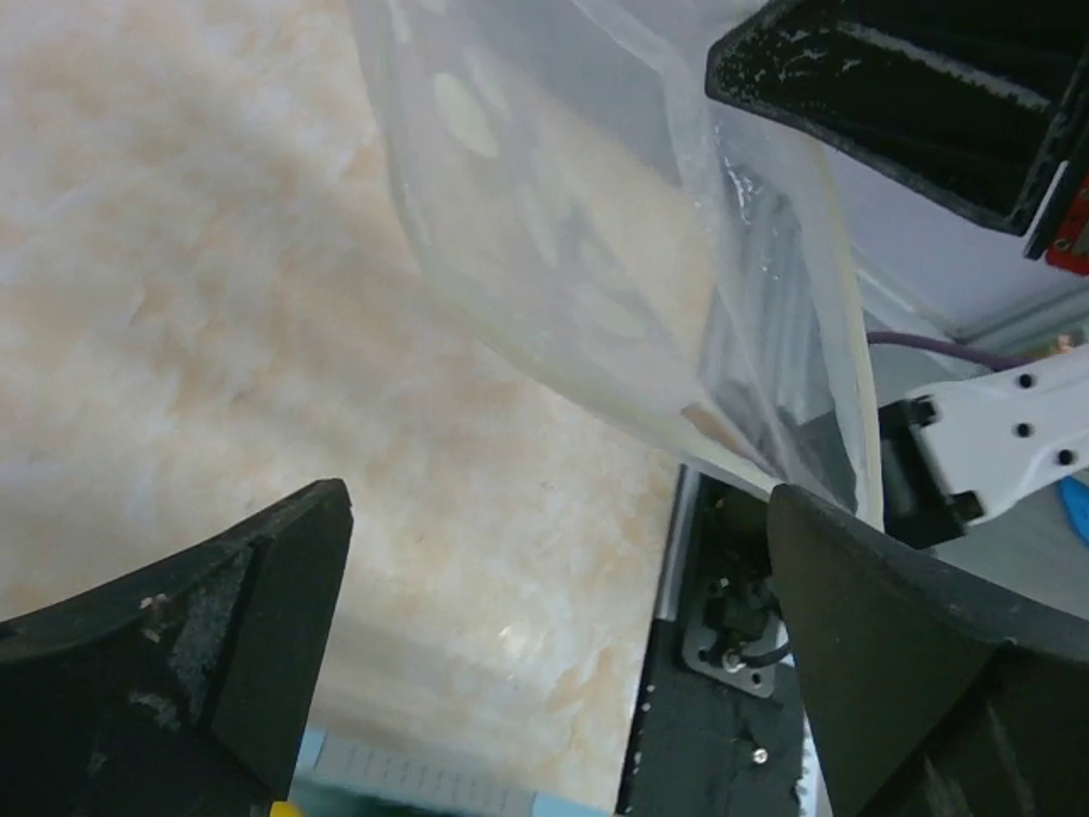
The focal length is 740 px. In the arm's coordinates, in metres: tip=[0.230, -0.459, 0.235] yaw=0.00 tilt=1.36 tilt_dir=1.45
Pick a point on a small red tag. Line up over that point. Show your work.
Small red tag: pixel (1083, 245)
Where the gripper would land: (316, 648)
Gap right in the picture ≈ 0.053 m
Gap up in the picture ≈ 0.027 m
Picture right, in the arm's axes = (cos(yaw), sin(yaw)) = (cos(0.00), sin(0.00)) = (1.000, 0.000)
Picture up, in the arm's axes = (-sin(yaw), cos(yaw)) = (0.000, 1.000)
Move = gap right × picture right + gap up × picture up = 0.053 × (1.000, 0.000) + 0.027 × (0.000, 1.000) = (0.053, 0.027) m
New position = tip + move = (0.230, -0.459) + (0.053, 0.027) = (0.283, -0.432) m
Distance to move = √(0.053² + 0.027²) = 0.059 m
Lined up already (within 0.02 m)? 0.059 ≥ 0.02, so no
